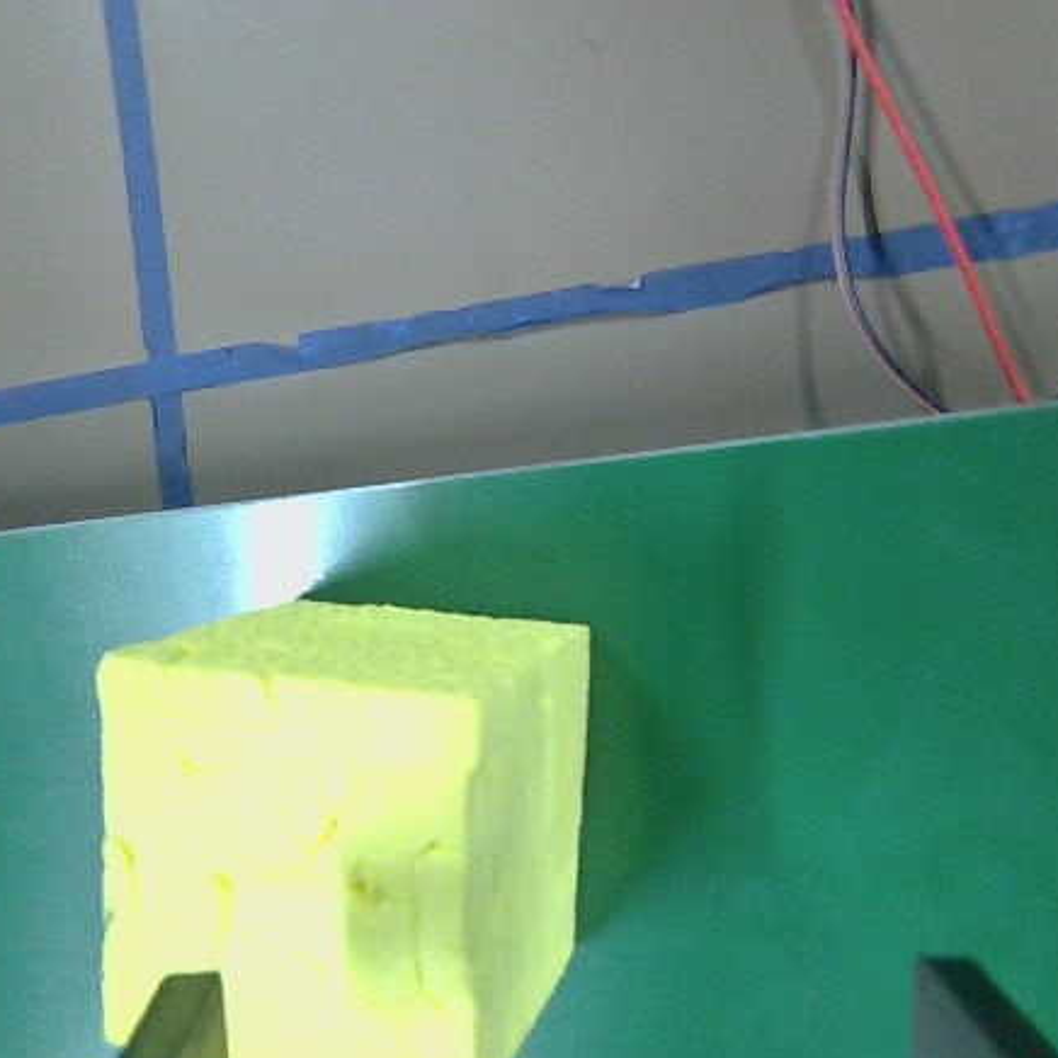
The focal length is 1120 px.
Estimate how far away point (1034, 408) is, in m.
0.174
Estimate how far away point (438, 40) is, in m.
0.272
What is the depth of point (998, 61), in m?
0.234
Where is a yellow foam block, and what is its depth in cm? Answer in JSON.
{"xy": [345, 782], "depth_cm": 16.0}
